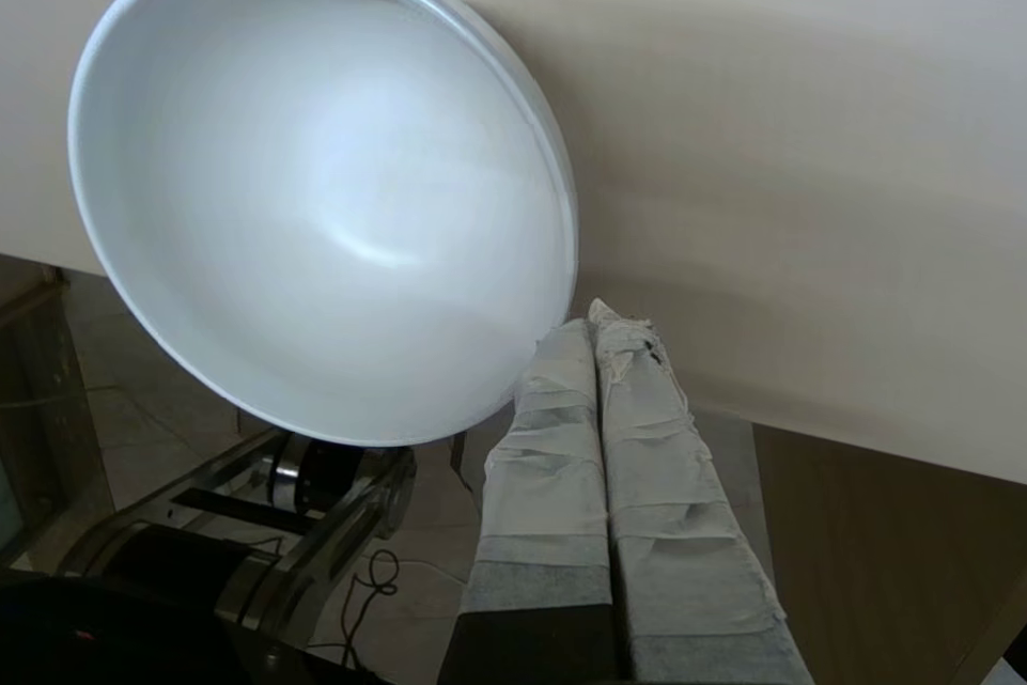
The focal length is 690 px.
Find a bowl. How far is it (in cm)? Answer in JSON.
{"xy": [320, 200], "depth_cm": 18.8}
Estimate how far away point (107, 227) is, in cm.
16.1
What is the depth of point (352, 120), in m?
0.179
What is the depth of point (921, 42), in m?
0.166
